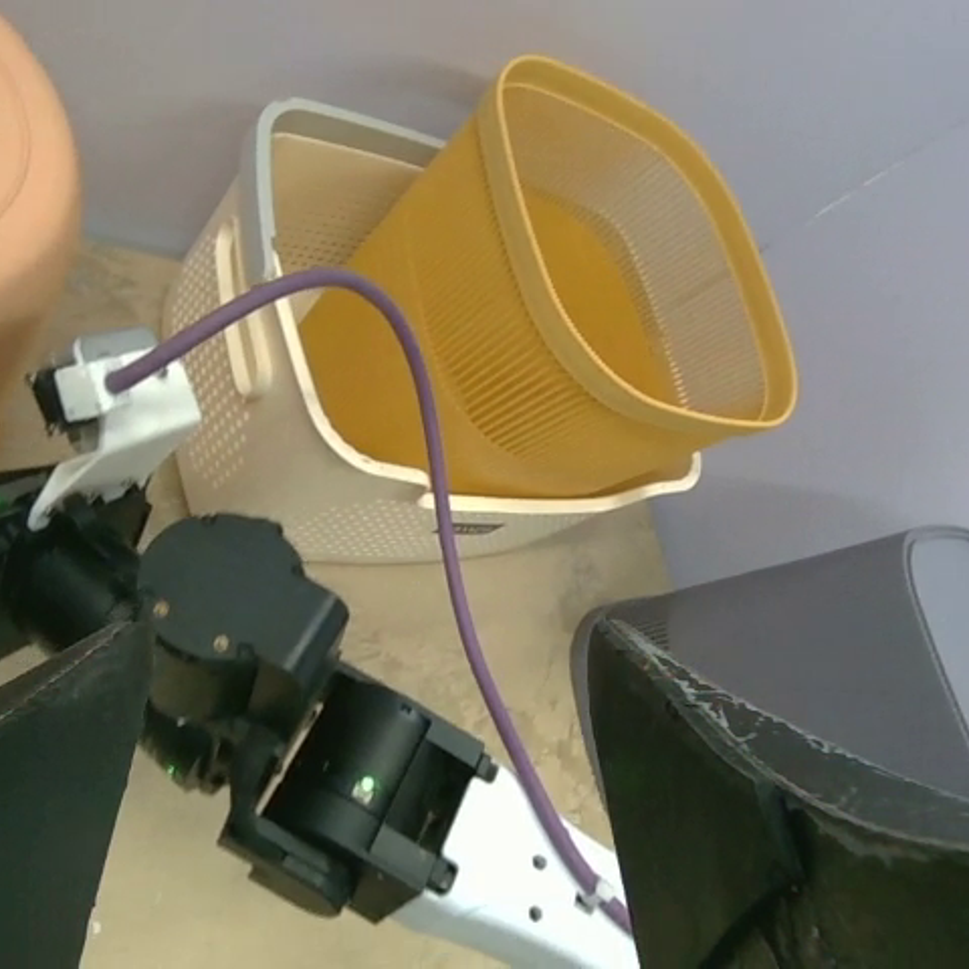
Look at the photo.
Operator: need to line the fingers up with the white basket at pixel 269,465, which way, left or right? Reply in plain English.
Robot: From what I can see, left.
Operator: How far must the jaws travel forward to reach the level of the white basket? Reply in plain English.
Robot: Around 28.2 cm forward.
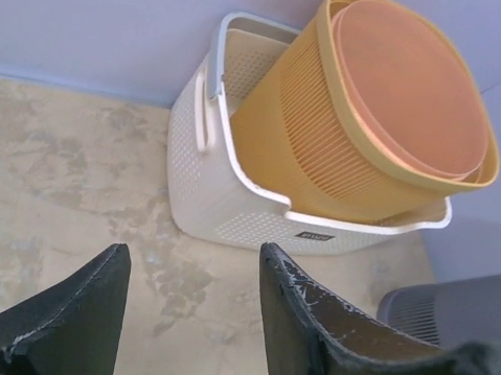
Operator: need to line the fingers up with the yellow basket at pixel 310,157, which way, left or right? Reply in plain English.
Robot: From what I can see, right.
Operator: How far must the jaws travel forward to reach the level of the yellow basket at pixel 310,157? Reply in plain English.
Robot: Around 26.0 cm forward.
